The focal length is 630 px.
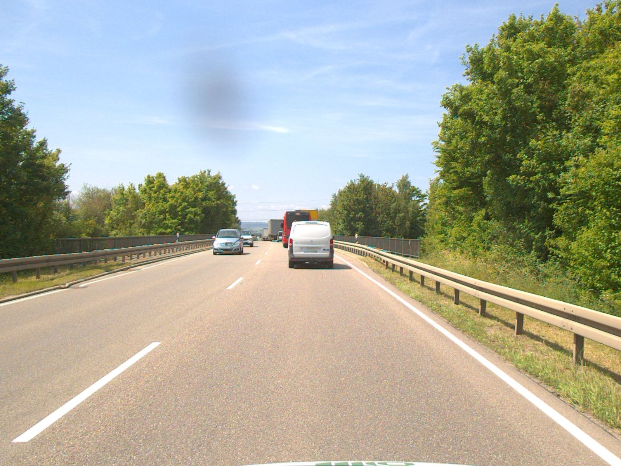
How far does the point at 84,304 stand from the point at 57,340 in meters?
4.67

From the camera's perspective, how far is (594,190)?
12497 mm

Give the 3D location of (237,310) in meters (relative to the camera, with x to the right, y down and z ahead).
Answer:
(-1.40, 1.42, 12.16)

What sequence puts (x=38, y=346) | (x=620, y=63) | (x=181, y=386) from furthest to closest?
(x=620, y=63) → (x=38, y=346) → (x=181, y=386)

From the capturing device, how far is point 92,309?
1231cm

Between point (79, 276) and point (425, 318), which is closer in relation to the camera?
point (425, 318)

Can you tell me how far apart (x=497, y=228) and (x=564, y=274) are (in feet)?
26.8

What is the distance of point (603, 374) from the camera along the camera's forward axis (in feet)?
22.1

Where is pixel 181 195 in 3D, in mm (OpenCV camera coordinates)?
(-15190, -4158, 74542)

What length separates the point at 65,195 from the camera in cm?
2965

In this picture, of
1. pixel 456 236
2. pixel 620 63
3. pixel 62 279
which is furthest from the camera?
pixel 456 236

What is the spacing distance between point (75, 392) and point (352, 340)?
3.93 metres

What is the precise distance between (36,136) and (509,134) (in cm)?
1943

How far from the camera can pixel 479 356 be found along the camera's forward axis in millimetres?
7588

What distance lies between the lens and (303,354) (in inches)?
308

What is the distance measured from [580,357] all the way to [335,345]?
304cm

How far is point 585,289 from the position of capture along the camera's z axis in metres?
11.2

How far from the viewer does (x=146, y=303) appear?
524 inches

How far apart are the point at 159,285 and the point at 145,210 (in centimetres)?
5586

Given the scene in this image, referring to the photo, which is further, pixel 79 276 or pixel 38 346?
pixel 79 276

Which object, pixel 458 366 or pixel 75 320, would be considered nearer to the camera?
pixel 458 366

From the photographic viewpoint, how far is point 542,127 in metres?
16.4

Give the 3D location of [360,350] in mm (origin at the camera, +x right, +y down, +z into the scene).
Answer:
(652, 1448, 8138)
